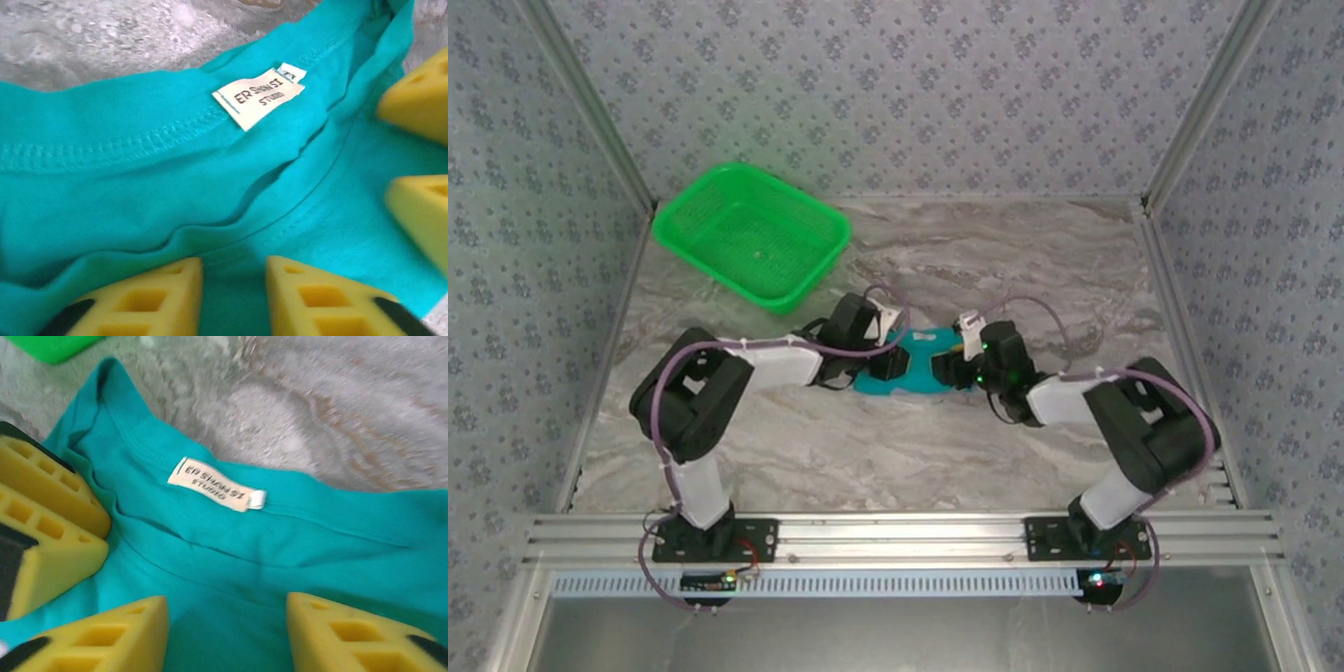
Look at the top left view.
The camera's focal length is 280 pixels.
For this image, determine the depth of the white neck label seen at x=258, y=96. Answer in millimetres. Tell me briefly. Answer: Approximately 105 mm.
What would it take, sideways and vertically, for the arm to point at the white neck label seen at x=258, y=96? Answer in millimetres. Tell me briefly. Answer: Translate 10 mm right and 51 mm up.
